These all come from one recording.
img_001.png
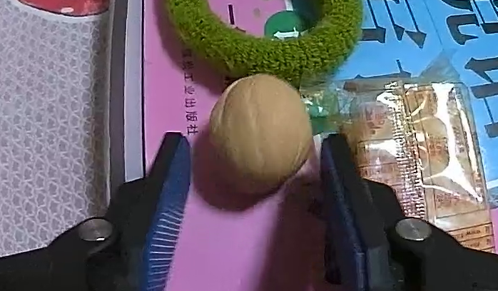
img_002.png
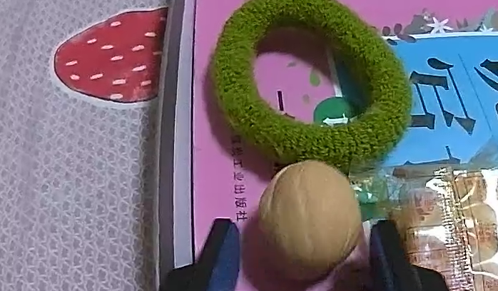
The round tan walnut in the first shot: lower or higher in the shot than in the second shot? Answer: higher
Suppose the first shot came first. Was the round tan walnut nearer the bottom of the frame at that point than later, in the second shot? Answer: no
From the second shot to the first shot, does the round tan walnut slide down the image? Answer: no
